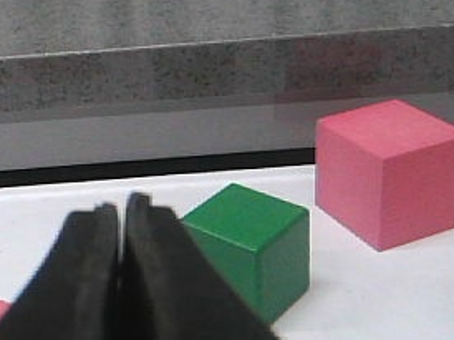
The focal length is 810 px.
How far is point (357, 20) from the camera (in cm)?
54.2
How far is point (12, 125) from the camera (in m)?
0.56
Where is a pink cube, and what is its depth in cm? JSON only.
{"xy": [391, 163], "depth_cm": 44.5}
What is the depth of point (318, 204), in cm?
50.9
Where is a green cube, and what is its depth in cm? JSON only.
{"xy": [252, 234], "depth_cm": 40.1}
